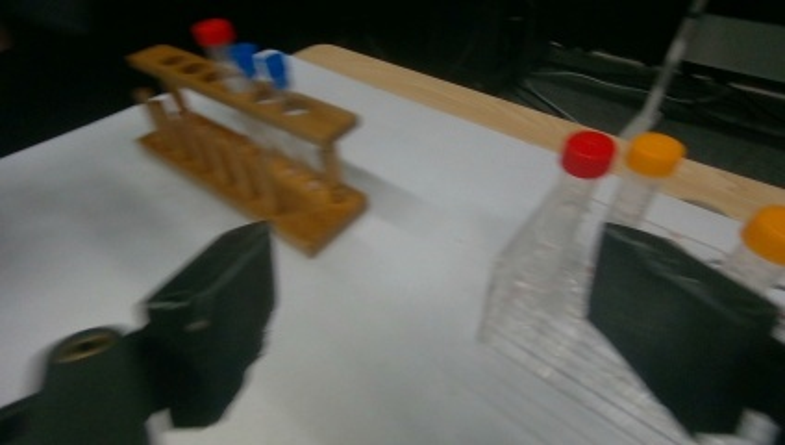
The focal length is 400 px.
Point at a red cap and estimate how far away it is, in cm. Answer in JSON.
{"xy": [589, 147], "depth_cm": 16.4}
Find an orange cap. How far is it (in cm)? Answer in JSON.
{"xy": [763, 228], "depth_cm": 14.0}
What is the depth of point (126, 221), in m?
0.330
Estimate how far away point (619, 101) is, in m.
1.655
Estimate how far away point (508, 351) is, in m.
0.236
